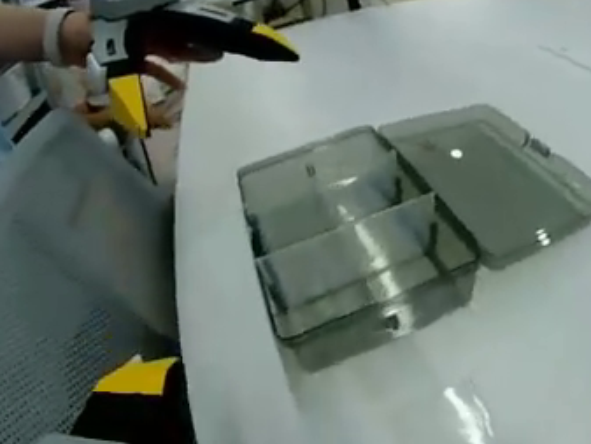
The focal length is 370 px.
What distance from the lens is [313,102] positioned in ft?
1.482

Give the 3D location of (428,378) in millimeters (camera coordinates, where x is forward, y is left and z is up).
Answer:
(182, -69, -87)

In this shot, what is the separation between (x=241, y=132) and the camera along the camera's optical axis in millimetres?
443

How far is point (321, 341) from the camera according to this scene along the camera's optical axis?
178mm

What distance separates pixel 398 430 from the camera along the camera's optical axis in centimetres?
16.7

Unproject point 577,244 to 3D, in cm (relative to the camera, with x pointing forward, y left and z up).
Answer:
(20.4, -19.4, -1.9)

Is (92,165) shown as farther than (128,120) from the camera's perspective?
Yes

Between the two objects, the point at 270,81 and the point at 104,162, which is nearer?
the point at 104,162

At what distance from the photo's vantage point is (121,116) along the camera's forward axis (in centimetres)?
20.6

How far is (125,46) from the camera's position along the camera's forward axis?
0.771 ft

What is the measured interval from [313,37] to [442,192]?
55.8 cm

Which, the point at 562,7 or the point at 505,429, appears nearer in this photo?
the point at 505,429

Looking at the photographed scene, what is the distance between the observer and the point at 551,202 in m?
0.210

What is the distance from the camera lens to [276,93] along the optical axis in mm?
503

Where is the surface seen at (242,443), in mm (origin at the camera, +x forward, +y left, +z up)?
(185, 38, -124)

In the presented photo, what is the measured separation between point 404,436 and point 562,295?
13.0 cm

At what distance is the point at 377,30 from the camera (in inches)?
24.88

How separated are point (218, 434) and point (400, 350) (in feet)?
0.398

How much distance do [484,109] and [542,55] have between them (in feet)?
0.908

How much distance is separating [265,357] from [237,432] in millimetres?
52

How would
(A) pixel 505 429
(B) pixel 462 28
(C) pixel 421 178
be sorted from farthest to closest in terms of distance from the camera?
(B) pixel 462 28 > (C) pixel 421 178 > (A) pixel 505 429

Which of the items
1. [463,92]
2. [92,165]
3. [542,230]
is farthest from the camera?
[463,92]

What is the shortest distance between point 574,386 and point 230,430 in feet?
0.641
